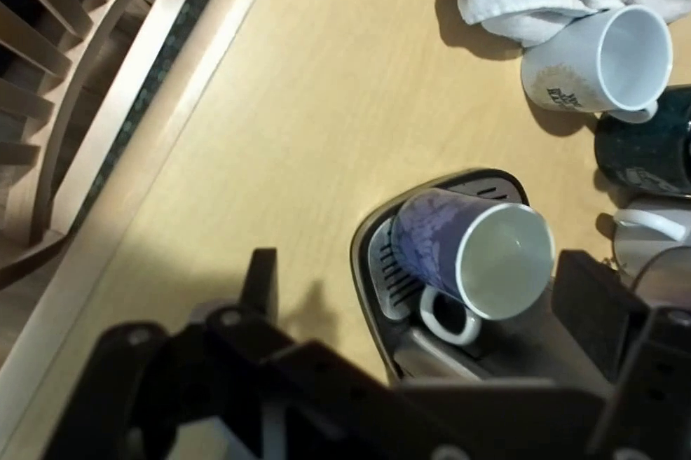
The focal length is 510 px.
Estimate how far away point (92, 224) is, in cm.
35.2
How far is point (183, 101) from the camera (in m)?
0.36
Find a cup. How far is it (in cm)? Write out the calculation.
Location: (596, 70)
Edge pixels: (589, 111), (605, 12)
Apparent size = √((605 - 589)² + (111 - 12)²) = 100 px
Real size ≈ 7.4 cm
Depth = focal length · real size / apparent size = 510 · 7.4 / 100 = 37.7 cm
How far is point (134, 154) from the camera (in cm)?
35.5
